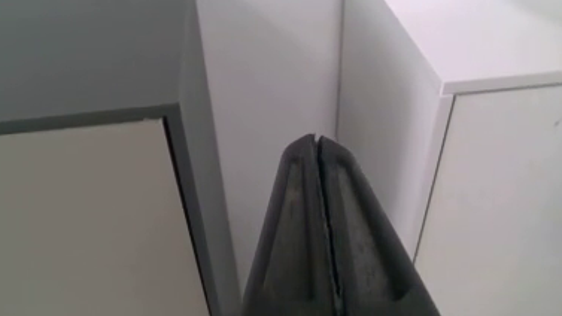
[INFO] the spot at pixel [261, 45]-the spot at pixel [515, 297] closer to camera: The spot at pixel [515, 297].
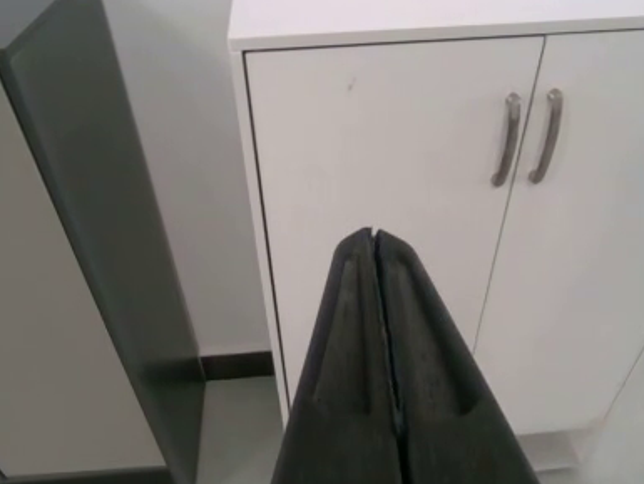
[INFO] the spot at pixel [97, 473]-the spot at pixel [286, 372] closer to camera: The spot at pixel [286, 372].
